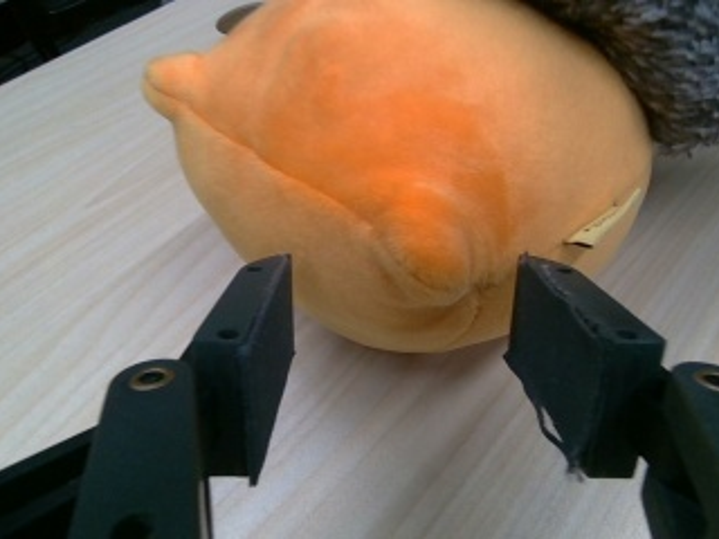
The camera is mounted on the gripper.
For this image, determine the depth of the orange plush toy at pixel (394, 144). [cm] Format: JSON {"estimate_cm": 11}
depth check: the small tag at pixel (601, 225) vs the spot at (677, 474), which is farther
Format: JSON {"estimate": "small tag at pixel (601, 225)"}
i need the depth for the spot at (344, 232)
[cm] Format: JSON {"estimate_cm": 12}
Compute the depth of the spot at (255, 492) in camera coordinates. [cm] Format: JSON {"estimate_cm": 14}
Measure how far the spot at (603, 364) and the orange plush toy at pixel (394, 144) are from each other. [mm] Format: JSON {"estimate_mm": 67}
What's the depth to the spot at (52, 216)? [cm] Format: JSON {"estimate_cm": 23}
